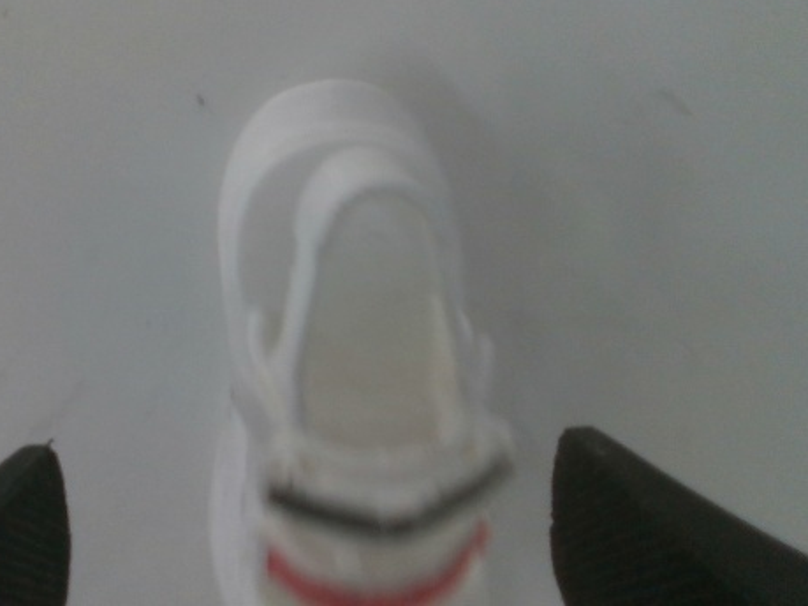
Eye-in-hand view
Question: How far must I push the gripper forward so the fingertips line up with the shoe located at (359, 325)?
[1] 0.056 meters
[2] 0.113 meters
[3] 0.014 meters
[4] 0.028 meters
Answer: 1

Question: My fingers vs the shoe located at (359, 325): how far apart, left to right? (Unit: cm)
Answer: right: 1.1 centimeters

